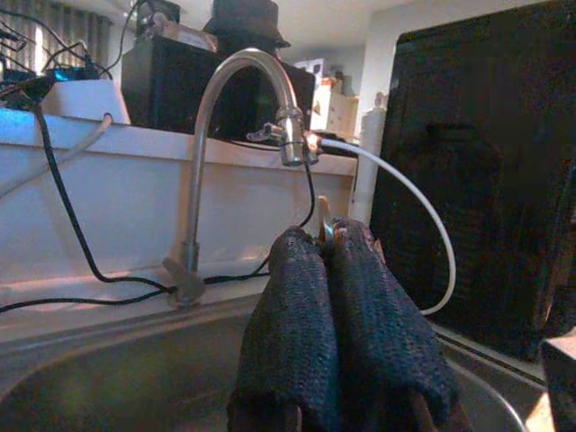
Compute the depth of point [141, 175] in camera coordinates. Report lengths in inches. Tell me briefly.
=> Around 19 inches.
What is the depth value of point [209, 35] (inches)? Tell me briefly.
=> Roughly 24 inches.
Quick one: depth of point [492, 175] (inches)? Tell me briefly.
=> About 19 inches.
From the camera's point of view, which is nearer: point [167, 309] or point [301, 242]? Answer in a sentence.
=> The nearer one is point [301, 242].
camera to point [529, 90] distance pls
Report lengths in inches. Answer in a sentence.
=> It's roughly 17 inches from the lens.
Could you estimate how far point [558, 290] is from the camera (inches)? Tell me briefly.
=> About 18 inches from the camera.
